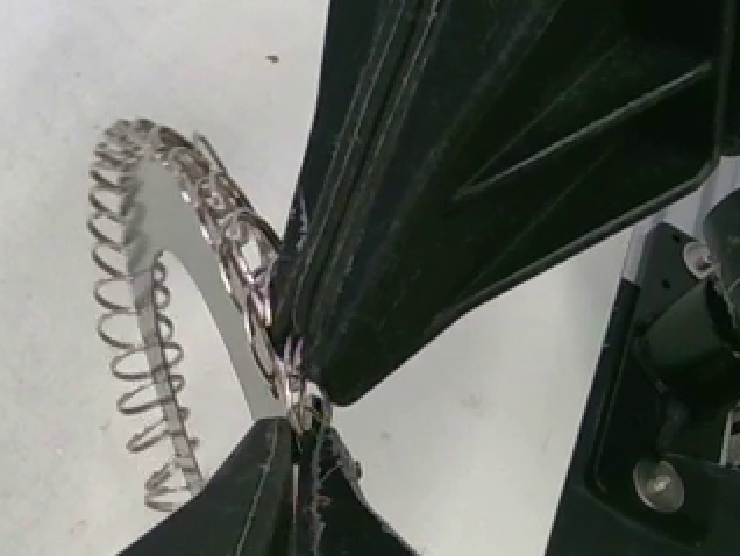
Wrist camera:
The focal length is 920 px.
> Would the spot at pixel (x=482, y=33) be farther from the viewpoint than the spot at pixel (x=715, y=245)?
no
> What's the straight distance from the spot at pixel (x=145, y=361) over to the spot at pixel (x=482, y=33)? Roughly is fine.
The segment joining the spot at pixel (x=145, y=361) and the spot at pixel (x=482, y=33) has a length of 12 inches.
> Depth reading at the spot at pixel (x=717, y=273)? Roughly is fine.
The distance from the camera to the spot at pixel (x=717, y=273) comes out to 17 inches.
